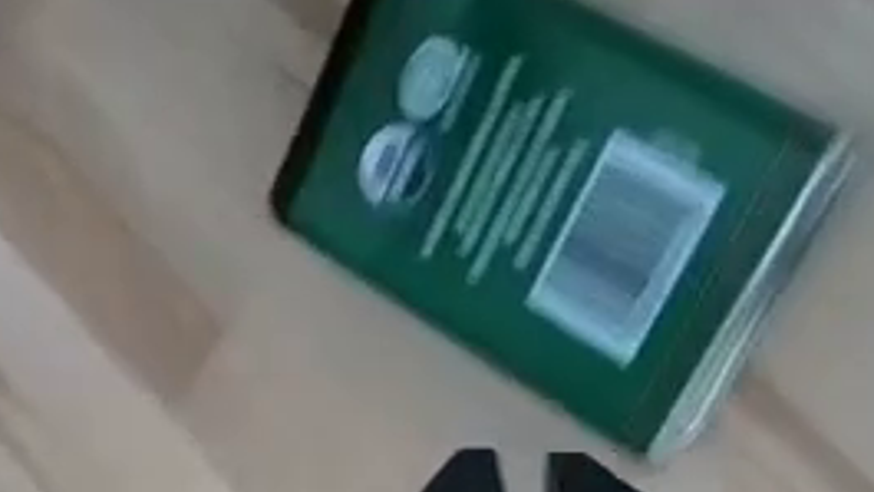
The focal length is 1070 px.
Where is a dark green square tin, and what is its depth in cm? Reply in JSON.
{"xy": [542, 173], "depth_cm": 16.3}
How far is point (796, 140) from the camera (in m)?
0.146
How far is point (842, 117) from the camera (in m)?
0.172
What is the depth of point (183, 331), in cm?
23.9
